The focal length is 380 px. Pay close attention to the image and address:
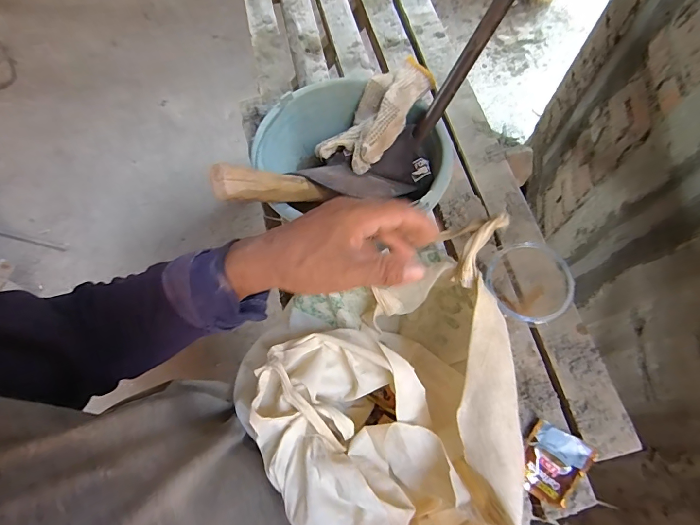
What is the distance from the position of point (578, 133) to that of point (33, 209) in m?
2.08

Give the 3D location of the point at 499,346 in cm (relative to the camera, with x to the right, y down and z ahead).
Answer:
(12.5, 7.0, 32.3)

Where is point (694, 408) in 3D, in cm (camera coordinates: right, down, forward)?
(53.4, 22.6, 60.5)

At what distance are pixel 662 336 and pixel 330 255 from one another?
716 millimetres

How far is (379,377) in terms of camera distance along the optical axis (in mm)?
382

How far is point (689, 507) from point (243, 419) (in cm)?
68.2

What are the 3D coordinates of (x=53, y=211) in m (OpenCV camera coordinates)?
(-1.255, -0.217, 1.606)

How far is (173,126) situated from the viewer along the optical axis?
1.81 m

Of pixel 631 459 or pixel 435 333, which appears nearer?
pixel 435 333

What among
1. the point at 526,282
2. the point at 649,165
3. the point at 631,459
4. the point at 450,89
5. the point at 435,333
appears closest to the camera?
the point at 450,89

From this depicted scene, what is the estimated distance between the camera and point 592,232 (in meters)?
1.00

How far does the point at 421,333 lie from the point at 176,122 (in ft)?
5.85

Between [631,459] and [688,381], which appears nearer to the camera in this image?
[688,381]

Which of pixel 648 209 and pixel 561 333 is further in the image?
pixel 648 209

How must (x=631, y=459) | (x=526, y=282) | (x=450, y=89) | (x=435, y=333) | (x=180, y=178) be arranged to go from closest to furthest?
(x=450, y=89) → (x=435, y=333) → (x=526, y=282) → (x=631, y=459) → (x=180, y=178)

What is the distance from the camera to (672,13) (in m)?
0.85

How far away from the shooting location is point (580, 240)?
1.05 meters

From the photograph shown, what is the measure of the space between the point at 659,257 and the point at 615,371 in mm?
244

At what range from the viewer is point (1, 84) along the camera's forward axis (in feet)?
6.20

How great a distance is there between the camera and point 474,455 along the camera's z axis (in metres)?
0.31

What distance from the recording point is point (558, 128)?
4.395ft

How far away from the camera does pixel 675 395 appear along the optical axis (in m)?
0.64

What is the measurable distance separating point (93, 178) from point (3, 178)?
0.45m
